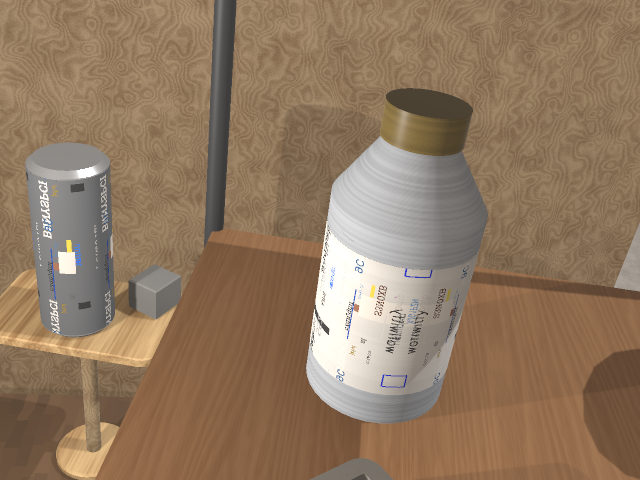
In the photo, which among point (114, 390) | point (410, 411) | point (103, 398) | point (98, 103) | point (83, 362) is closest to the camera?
point (410, 411)

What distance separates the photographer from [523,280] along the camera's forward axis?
1.249ft

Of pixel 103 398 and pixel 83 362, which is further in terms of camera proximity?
pixel 103 398

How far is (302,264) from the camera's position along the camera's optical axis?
0.368 metres

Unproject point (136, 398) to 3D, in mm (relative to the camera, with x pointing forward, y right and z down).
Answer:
(270, -71, 61)

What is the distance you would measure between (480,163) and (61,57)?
0.547m

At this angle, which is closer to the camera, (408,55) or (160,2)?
(160,2)

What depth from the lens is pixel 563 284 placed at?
0.382 m

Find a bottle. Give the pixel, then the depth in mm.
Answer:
(397, 262), 237 mm

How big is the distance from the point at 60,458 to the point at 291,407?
403 millimetres

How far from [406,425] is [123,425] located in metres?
0.108

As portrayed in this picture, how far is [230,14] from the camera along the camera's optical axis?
1.077 ft

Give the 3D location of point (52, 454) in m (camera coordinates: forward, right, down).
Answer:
(0.610, -0.234, 0.187)

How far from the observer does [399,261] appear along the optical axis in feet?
0.777

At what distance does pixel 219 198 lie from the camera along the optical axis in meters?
0.377

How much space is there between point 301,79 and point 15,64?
33.9 cm

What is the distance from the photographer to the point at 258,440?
0.850 feet

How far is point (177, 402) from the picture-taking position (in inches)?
10.66
